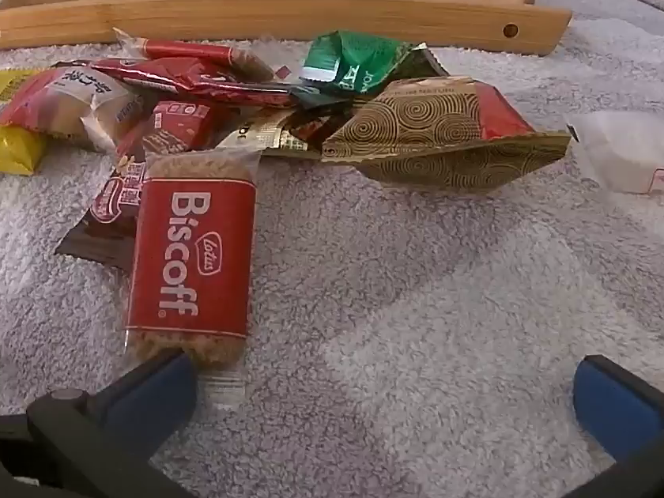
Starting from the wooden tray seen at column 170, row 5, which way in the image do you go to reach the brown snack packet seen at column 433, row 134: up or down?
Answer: down
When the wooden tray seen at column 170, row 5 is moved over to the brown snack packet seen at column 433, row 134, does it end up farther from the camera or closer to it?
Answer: closer
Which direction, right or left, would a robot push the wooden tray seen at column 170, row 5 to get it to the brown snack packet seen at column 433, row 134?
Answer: right
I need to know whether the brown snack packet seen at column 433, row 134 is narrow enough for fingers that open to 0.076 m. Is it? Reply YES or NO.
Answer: YES
